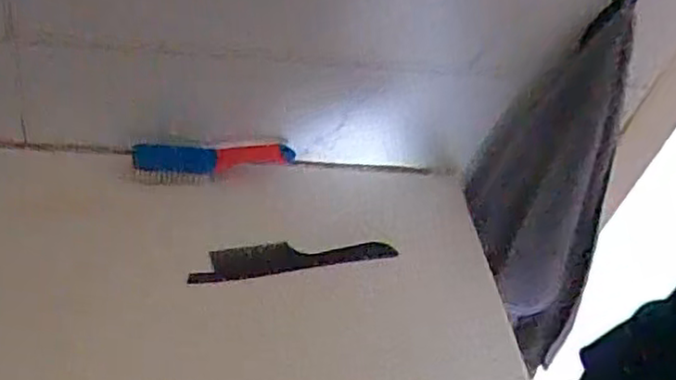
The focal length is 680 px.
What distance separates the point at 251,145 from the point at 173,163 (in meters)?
0.091

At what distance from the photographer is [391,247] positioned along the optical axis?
2.167ft

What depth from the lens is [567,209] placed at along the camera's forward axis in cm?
68.7

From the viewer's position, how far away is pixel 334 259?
0.631m

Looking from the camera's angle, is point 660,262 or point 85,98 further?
point 660,262

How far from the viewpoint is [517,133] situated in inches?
26.86

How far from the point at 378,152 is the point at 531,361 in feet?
0.949

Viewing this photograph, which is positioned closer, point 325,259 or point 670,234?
point 325,259

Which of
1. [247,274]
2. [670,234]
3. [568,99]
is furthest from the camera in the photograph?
[670,234]

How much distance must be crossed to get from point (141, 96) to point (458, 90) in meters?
0.307

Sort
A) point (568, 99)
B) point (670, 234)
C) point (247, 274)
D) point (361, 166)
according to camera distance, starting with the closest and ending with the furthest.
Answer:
1. point (247, 274)
2. point (568, 99)
3. point (361, 166)
4. point (670, 234)

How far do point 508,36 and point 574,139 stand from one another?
0.112 metres

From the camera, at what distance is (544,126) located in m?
0.673

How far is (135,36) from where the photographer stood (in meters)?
0.555

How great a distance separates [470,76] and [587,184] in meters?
0.147

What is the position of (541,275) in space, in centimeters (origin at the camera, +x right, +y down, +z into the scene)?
(19.4, 8.5, 70.0)

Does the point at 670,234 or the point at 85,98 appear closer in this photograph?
the point at 85,98

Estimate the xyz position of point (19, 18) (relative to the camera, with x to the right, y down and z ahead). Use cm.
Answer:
(-26.7, -14.6, 54.8)

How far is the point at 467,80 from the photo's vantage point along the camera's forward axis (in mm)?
690

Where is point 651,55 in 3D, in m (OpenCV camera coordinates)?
(0.270, -0.116, 0.666)

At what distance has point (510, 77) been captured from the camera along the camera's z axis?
28.01 inches

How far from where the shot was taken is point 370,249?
0.651 metres

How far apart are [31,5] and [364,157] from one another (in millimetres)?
361
